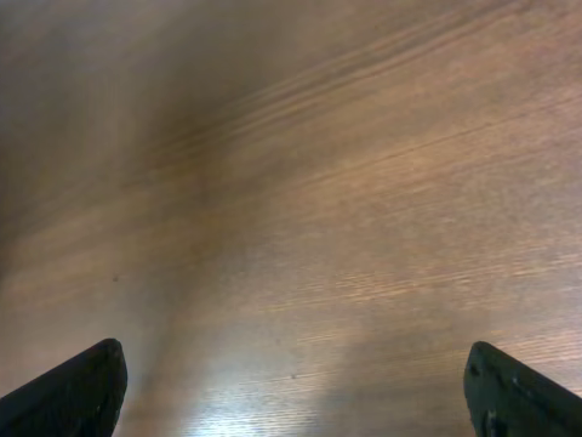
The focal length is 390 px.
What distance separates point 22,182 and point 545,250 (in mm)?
642

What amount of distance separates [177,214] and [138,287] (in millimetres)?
98

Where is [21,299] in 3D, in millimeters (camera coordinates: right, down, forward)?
(-377, 113, 549)

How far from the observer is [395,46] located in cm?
32.3

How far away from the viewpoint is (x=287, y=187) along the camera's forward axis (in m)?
0.362

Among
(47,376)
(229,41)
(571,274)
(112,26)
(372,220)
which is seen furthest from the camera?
(112,26)

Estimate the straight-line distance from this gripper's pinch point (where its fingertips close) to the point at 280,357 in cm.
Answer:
27.4

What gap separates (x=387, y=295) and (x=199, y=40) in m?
0.330

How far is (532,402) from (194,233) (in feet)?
1.216

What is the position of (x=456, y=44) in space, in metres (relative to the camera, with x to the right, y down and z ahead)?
(0.128, -0.135, 0.301)

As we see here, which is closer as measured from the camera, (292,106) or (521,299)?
(521,299)

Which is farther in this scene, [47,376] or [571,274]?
[571,274]

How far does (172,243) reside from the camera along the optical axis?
423 millimetres

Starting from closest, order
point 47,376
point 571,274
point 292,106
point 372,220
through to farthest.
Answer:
point 47,376 < point 571,274 < point 372,220 < point 292,106

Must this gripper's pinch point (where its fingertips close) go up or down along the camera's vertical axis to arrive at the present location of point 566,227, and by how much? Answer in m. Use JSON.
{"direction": "up", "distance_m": 0.028}

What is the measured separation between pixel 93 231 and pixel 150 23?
259 mm

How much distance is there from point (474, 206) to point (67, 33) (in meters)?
0.569

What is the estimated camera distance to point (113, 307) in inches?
18.11

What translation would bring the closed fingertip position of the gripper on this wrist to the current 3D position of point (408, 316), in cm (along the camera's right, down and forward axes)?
(9.0, 4.1, 20.9)

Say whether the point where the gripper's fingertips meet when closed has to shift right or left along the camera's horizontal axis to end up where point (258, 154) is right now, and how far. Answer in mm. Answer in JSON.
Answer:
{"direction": "left", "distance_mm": 31}

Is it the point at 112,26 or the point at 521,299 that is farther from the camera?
the point at 112,26

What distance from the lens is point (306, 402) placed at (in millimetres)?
339

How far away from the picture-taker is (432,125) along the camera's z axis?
1.004ft

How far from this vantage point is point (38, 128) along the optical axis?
0.557 meters

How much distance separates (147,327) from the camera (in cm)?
43.3

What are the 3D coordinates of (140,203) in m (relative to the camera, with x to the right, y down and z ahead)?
(-0.173, -0.017, 0.451)

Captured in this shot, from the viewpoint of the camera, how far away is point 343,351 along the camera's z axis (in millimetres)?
326
